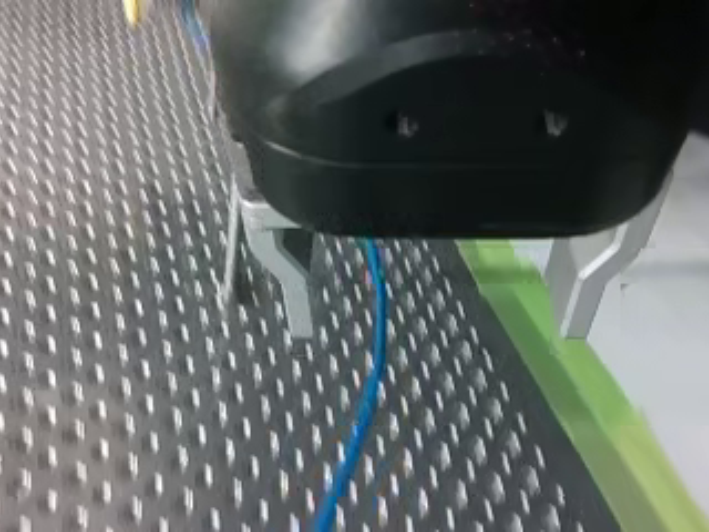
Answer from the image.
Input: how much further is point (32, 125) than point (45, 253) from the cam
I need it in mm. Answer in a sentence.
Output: The depth gap between point (45, 253) and the farther point (32, 125) is 86 millimeters.
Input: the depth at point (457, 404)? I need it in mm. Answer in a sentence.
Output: The estimated depth of point (457, 404) from the camera is 346 millimeters.
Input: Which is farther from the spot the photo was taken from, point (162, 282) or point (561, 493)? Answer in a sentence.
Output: Between point (162, 282) and point (561, 493), the one lying at greater depth is point (162, 282).
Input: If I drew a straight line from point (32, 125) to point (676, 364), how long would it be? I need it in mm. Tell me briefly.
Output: The distance separating point (32, 125) and point (676, 364) is roughly 438 millimeters.
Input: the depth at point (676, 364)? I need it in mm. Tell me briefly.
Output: The range from the camera to point (676, 364) is 405 millimeters.
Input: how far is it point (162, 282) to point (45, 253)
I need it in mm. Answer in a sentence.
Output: Taking depth into account, point (162, 282) and point (45, 253) are 63 millimeters apart.
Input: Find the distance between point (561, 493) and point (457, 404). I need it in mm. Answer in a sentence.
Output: A string stretched from point (561, 493) to point (457, 404) would measure 66 millimeters.
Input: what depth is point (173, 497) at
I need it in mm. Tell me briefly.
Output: By my estimate, point (173, 497) is 281 millimeters from the camera.
